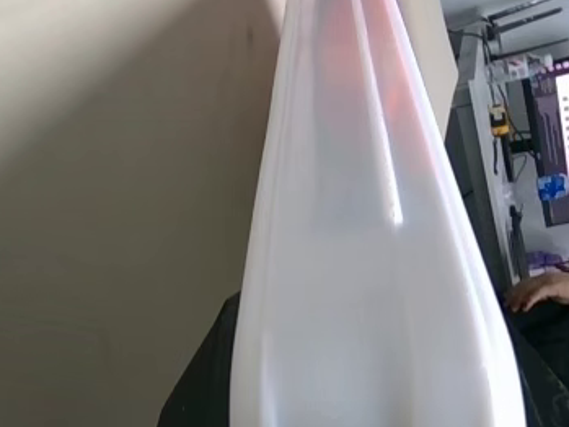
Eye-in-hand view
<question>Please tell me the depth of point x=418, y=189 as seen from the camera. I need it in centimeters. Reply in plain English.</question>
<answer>The camera sees point x=418, y=189 at a depth of 9.8 centimeters.</answer>
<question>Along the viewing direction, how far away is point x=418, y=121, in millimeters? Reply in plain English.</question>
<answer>Point x=418, y=121 lies at roughly 112 millimeters from the camera.</answer>
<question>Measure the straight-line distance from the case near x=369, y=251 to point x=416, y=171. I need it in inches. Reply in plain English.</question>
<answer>The vector from the case near x=369, y=251 to point x=416, y=171 has a length of 0.8 inches.</answer>
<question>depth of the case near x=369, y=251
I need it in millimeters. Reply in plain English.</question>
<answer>The camera is separated from the case near x=369, y=251 by 88 millimeters.</answer>
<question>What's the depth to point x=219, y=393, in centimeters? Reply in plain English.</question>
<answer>The camera sees point x=219, y=393 at a depth of 8.5 centimeters.</answer>
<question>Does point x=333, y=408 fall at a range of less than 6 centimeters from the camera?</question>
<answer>No.</answer>
